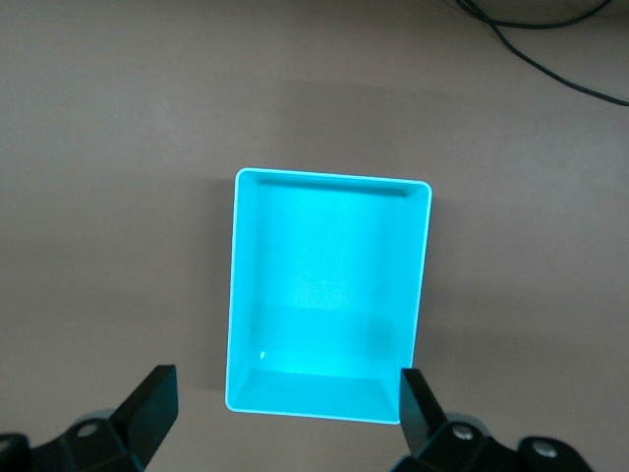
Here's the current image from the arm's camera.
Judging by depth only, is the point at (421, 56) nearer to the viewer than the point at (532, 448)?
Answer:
no
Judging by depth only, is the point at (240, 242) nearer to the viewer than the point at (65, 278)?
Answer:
yes
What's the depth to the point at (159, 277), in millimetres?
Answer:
592
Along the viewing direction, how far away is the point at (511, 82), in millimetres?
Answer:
545
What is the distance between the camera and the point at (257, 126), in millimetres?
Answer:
561
